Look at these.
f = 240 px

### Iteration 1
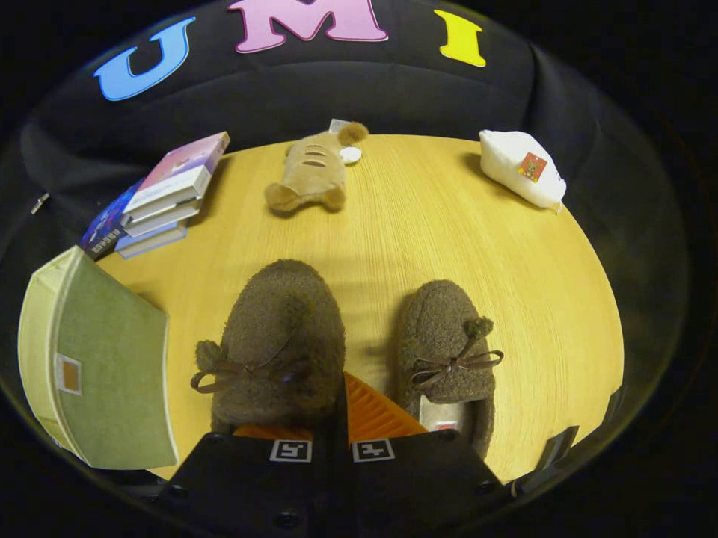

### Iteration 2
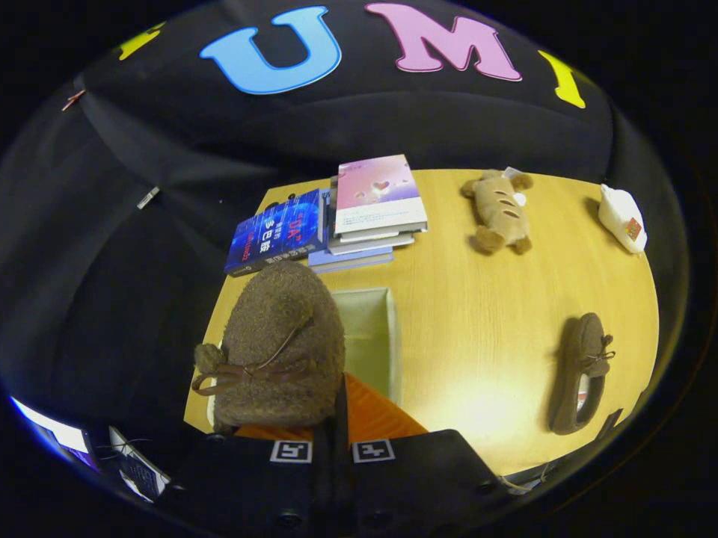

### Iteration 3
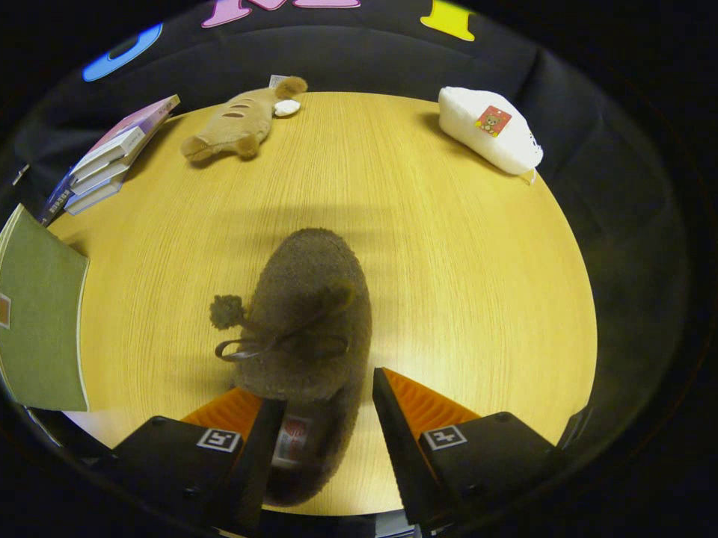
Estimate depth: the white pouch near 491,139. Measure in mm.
258
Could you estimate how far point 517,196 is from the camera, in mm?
295
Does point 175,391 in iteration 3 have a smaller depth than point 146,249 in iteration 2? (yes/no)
yes
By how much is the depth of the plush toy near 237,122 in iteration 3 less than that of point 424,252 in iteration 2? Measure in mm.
232
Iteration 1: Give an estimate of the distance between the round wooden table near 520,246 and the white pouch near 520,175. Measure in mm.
148
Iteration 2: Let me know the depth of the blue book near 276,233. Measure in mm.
506
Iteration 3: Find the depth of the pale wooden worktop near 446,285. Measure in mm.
227
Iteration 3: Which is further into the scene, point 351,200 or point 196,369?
point 351,200
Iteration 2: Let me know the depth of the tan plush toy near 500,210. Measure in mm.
405
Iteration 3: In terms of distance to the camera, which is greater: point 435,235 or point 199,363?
point 435,235
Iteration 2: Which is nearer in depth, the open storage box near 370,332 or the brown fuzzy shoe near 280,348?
brown fuzzy shoe
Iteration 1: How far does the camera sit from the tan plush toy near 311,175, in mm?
327
